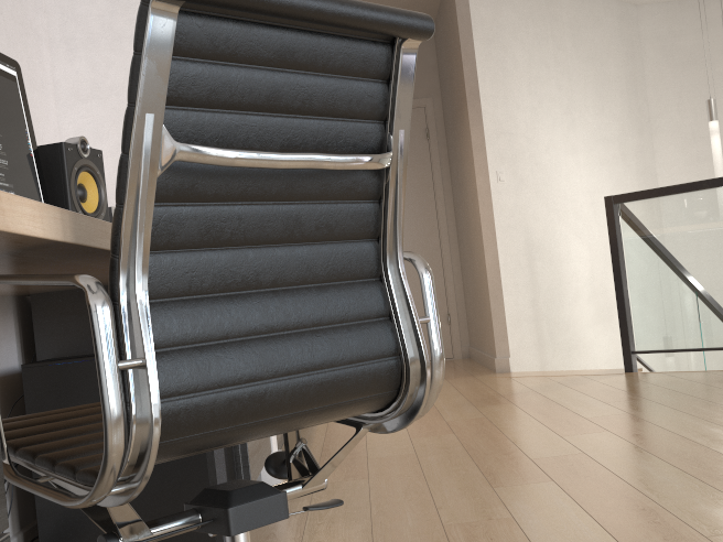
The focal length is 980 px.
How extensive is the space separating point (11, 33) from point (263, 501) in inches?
81.8

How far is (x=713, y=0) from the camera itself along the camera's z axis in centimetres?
795

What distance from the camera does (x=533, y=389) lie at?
520 centimetres

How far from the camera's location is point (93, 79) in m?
3.31

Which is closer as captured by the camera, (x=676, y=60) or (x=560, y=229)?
(x=560, y=229)

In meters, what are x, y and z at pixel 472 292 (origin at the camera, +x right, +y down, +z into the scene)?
(0.83, 0.16, 7.30)

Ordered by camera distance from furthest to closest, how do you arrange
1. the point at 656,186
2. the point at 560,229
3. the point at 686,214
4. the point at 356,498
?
the point at 656,186
the point at 560,229
the point at 686,214
the point at 356,498

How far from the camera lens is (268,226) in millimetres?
1293

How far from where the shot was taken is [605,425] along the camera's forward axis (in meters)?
3.74

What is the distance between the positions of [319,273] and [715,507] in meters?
1.45

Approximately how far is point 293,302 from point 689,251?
429 cm

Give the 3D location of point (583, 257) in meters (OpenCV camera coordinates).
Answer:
(1.60, -0.10, 7.01)

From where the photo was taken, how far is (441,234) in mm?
7882

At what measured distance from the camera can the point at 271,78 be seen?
1246mm

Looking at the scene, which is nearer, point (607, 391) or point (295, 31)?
point (295, 31)

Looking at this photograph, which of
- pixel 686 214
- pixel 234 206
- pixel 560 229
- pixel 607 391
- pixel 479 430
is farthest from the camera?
pixel 560 229

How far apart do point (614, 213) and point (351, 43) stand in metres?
4.39

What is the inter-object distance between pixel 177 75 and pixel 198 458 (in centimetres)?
147

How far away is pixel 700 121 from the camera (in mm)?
7922

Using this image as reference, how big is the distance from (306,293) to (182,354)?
226 millimetres

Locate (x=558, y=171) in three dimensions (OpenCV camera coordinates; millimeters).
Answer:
(1390, -705, 6885)

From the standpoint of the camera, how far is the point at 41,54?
321 cm

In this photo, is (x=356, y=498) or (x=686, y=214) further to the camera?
(x=686, y=214)
